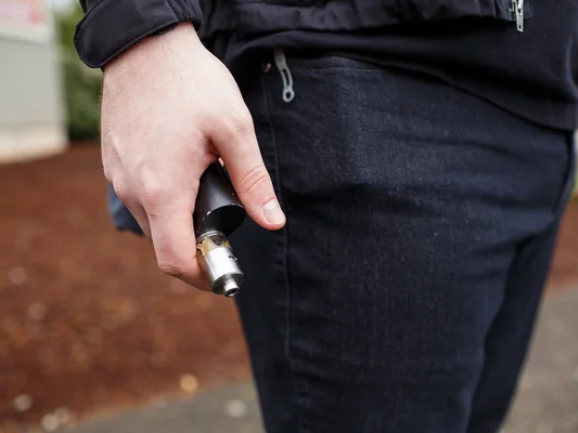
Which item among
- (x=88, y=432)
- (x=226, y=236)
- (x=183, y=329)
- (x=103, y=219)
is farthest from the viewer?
(x=103, y=219)

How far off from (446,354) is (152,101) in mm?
535

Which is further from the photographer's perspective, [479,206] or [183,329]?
[183,329]

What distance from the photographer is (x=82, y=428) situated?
2249 millimetres

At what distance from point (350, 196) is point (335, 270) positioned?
0.10 meters

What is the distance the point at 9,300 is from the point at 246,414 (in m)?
1.59

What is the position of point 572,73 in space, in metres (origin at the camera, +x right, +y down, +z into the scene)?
(0.44, -0.23, 1.03)

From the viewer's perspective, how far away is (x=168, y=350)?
2.89 metres

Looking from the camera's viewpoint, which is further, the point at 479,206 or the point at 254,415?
the point at 254,415

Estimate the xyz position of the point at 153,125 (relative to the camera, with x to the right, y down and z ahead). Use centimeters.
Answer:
(-15, -10, 70)

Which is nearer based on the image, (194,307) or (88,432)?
(88,432)

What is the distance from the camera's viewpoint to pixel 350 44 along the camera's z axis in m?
0.86

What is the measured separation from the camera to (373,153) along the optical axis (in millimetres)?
867

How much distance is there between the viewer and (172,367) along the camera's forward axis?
2.73 metres

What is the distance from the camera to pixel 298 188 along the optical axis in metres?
0.89

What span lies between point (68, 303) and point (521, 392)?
2173 mm

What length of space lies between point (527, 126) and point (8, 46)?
25.7 ft

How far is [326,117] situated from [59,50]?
985 centimetres

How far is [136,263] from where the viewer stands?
155 inches

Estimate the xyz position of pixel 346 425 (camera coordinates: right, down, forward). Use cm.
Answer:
(8, 30, 92)

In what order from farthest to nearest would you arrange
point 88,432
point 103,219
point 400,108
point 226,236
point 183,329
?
point 103,219
point 183,329
point 88,432
point 400,108
point 226,236

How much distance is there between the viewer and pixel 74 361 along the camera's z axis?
108 inches

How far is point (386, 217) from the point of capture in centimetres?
88
